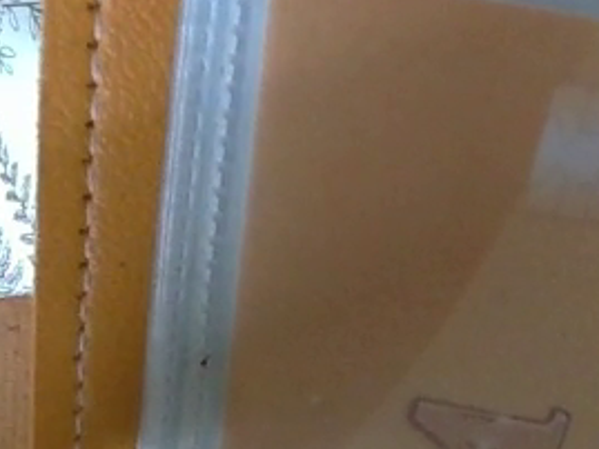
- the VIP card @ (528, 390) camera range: 8 centimeters
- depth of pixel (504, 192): 7 centimeters
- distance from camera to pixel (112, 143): 7 centimeters
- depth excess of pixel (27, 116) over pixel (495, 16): 14 centimeters
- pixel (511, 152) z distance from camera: 7 centimeters
